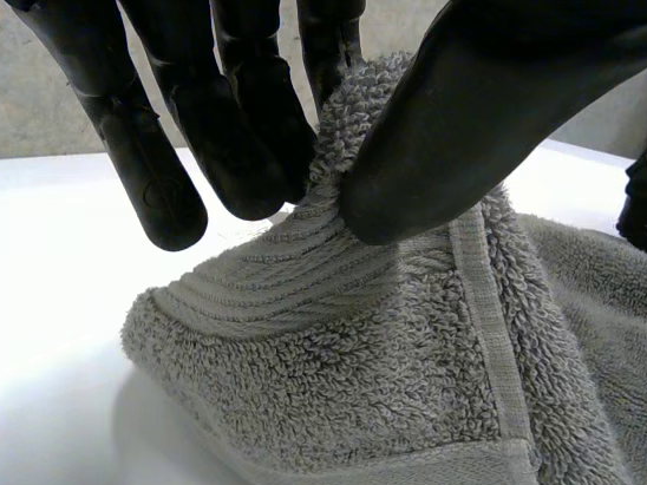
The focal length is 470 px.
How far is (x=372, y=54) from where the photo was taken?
2.697ft

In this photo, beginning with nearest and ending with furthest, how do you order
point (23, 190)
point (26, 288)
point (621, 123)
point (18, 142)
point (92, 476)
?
1. point (92, 476)
2. point (26, 288)
3. point (23, 190)
4. point (18, 142)
5. point (621, 123)

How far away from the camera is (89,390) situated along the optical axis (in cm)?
23.1

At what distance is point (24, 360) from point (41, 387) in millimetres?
29

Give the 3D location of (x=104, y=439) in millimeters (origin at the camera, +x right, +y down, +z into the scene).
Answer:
(-98, 89, 205)

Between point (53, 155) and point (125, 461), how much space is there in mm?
593

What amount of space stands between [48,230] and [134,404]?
0.254 metres

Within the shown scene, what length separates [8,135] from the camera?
621mm

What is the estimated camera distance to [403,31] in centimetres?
83.2

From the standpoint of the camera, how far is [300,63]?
765mm

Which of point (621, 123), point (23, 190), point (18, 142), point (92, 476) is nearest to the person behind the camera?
point (92, 476)

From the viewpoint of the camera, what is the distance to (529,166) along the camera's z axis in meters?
0.701

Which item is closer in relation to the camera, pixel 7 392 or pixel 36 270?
pixel 7 392

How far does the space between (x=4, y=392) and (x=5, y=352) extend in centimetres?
3.5

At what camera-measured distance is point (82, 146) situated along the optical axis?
26.29 inches

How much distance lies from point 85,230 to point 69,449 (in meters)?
0.253

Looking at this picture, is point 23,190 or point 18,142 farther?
point 18,142

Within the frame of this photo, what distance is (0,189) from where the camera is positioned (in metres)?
0.507

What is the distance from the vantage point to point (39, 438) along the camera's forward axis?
20.2 cm

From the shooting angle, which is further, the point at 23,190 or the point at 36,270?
the point at 23,190

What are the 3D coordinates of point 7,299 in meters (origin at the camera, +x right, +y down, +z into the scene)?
(-0.211, 0.038, 0.303)

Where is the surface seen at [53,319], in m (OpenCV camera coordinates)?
(-0.168, 0.048, 0.283)

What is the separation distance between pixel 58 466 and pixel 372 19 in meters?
0.798
